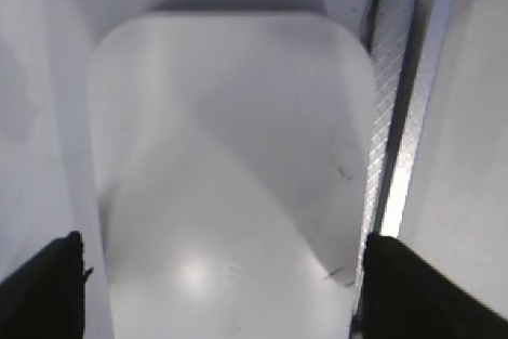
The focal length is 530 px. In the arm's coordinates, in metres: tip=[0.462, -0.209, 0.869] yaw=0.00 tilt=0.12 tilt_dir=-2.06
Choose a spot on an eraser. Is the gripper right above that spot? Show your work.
Eraser: at (229, 192)
Where the gripper would land: (221, 253)
Offset right in the image ≈ 0.002 m
Offset up in the image ≈ 0.016 m
Image right, in the arm's axes = (cos(yaw), sin(yaw)) = (cos(0.00), sin(0.00)) = (1.000, 0.000)
Image up, in the arm's axes = (-sin(yaw), cos(yaw)) = (0.000, 1.000)
Move = offset right * image right + offset up * image up = 0.002 * (1.000, 0.000) + 0.016 * (0.000, 1.000) = (0.002, 0.016) m
New position = tip + move = (0.462, -0.209) + (0.002, 0.016) = (0.464, -0.193) m
Length of the move = sqrt(0.002^2 + 0.016^2) = 0.016 m
Lined up (within 0.02 m)? 0.016 < 0.02, so yes
